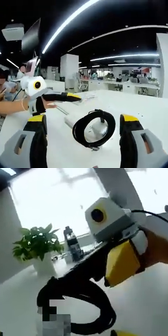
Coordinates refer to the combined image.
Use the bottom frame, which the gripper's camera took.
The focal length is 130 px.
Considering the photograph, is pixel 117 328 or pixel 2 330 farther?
pixel 2 330

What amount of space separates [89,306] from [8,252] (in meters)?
2.416

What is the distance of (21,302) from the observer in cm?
41.4

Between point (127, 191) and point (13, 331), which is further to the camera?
point (127, 191)

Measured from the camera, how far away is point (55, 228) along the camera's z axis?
86.46 inches

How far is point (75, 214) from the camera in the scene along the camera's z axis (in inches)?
86.31

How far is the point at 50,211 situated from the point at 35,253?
5.321ft

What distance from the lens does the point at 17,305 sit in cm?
39.4

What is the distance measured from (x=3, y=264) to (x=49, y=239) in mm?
1977

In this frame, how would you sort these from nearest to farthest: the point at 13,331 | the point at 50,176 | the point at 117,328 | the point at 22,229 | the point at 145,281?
the point at 117,328, the point at 13,331, the point at 145,281, the point at 22,229, the point at 50,176

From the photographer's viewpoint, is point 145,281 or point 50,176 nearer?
point 145,281

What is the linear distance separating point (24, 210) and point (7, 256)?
1.007 m

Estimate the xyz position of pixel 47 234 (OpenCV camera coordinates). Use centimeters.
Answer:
(-25.0, -12.4, 84.5)

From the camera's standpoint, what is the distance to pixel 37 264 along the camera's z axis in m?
0.789

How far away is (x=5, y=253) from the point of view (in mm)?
2156

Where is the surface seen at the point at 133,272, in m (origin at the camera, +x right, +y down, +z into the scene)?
(0.056, 0.020, 0.131)

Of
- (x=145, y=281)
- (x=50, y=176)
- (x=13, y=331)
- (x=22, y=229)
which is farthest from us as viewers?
(x=50, y=176)

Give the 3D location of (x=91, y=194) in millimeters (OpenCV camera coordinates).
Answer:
(182, -1074, 2154)

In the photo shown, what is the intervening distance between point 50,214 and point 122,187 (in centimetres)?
147.3

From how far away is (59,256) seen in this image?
1.304 meters

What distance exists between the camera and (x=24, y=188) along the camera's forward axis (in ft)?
6.702

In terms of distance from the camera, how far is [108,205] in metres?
0.184

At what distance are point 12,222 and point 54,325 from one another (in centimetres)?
247.6
